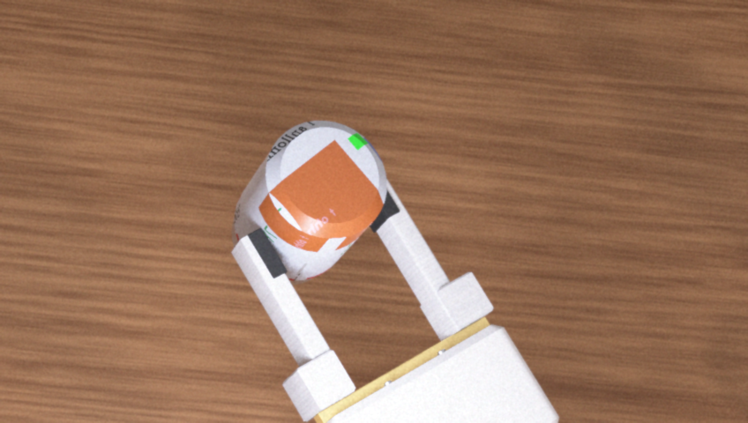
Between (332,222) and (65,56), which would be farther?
(65,56)

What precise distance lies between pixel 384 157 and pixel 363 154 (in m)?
0.294

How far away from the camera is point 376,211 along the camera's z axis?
81.6 cm

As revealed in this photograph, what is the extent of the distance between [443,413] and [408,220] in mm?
104

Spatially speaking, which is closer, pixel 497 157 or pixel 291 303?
pixel 291 303

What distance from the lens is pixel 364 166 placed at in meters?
0.818

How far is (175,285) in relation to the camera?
3.463ft

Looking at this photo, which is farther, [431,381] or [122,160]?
[122,160]

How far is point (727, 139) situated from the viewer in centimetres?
115.7

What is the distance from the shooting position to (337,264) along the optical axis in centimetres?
107.7

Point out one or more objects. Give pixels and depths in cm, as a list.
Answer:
- jar (313,196): 80.4 cm

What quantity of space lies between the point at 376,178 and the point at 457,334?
0.097 m

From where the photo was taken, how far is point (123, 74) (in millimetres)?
1111

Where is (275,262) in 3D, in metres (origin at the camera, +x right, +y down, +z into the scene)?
(-0.049, 0.026, 0.826)

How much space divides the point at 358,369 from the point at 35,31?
32.0 cm

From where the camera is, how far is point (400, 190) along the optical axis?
43.51 inches

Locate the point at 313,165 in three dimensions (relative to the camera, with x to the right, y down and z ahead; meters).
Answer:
(-0.030, -0.023, 0.810)

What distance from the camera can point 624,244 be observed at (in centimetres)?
111.2
